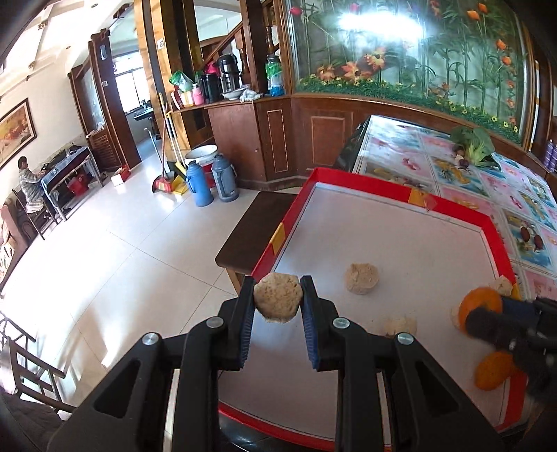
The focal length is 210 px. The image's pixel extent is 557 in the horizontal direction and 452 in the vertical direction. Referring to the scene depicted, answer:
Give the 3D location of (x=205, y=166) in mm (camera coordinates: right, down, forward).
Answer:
(-513, -458, 1444)

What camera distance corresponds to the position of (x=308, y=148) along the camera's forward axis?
135.8cm

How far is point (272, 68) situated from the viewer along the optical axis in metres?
1.024

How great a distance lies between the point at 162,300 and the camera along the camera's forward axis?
38.32 inches

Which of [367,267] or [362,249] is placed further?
[362,249]

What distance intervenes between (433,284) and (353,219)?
105mm

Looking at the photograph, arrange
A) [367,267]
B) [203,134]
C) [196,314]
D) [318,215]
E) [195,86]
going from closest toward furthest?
1. [367,267]
2. [318,215]
3. [196,314]
4. [195,86]
5. [203,134]

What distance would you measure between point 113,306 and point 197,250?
25.86 inches

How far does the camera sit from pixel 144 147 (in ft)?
9.560

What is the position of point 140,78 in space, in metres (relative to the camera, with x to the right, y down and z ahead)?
(-2.813, -3.117, 2.917)

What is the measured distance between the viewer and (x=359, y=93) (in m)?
1.006

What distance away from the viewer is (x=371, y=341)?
0.227ft

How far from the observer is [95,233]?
1487mm

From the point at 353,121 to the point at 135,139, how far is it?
343.1 centimetres

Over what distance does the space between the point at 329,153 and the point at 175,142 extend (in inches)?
51.08

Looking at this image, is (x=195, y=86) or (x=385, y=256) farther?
(x=195, y=86)

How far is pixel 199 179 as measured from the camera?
1398mm
